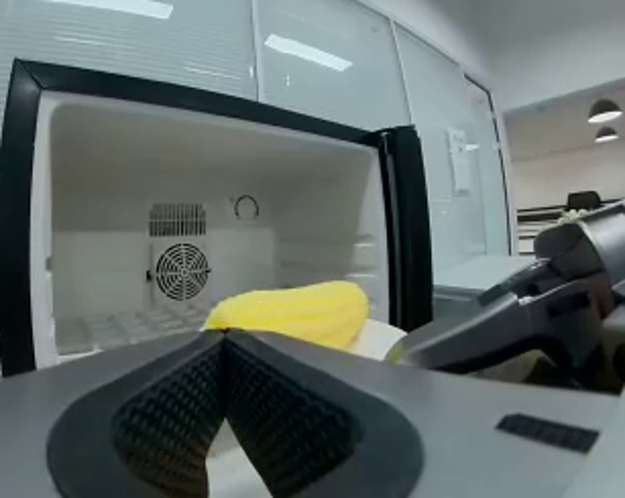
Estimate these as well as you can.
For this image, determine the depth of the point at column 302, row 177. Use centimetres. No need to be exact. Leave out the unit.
46
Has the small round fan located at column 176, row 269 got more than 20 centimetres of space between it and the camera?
Yep
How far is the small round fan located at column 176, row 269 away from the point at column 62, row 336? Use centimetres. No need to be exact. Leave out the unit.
18
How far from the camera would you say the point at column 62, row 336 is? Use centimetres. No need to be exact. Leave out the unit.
24
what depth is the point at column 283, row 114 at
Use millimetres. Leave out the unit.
267
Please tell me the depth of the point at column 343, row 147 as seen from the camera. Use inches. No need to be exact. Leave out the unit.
13
